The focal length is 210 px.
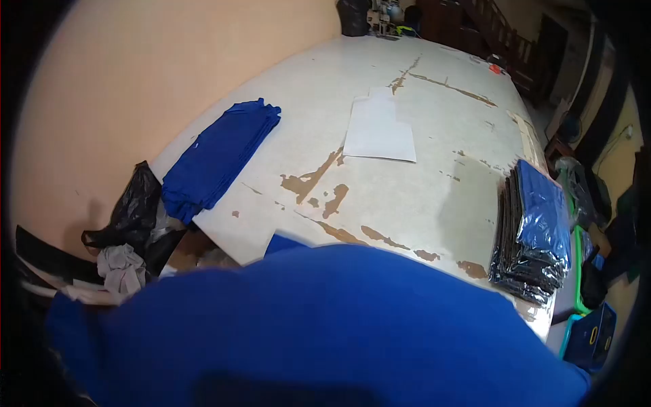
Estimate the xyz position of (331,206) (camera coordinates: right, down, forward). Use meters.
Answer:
(0.002, 0.020, 0.618)

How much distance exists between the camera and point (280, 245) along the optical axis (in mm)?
539

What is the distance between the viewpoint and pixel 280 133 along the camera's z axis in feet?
2.751

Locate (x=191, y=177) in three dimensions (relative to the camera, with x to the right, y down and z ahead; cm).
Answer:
(-52.9, -8.6, 66.5)

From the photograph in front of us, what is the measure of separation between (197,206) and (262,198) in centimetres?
24.8

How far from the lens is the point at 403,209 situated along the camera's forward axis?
59.5 cm

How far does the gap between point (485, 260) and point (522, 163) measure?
0.369 meters

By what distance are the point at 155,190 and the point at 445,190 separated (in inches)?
51.84

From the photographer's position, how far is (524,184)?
43.6 cm

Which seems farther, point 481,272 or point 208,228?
point 208,228

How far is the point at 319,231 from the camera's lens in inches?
22.28

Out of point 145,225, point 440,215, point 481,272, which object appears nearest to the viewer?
point 481,272

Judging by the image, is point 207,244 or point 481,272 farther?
point 207,244

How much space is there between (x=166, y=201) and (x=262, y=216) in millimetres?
424

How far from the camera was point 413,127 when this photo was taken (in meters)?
0.797

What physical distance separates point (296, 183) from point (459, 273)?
56.7 cm

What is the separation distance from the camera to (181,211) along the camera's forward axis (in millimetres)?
626

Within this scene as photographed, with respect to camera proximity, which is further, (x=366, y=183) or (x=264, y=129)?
(x=264, y=129)

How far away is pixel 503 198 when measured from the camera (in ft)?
1.770

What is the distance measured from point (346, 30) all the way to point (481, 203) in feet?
7.440

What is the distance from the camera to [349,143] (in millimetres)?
758

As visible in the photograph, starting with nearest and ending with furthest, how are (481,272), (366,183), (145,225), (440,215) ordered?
1. (481,272)
2. (440,215)
3. (366,183)
4. (145,225)

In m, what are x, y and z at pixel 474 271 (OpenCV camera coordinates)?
(0.403, 0.201, 0.460)
